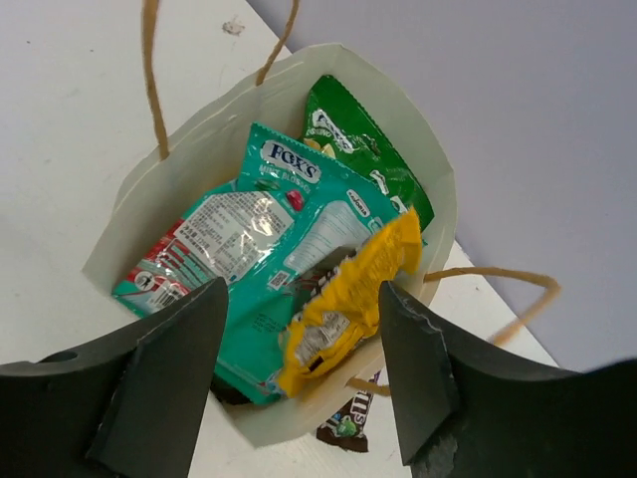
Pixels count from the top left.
Prompt: How much distance separates the camera from the paper bag at x=134, y=234?
Response: about 214 millimeters

Prompt: Find the small yellow packet and give the pixel.
Response: x=350, y=295

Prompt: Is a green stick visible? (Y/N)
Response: N

Prompt: Give the pixel coordinates of a green packet.
Response: x=360, y=147

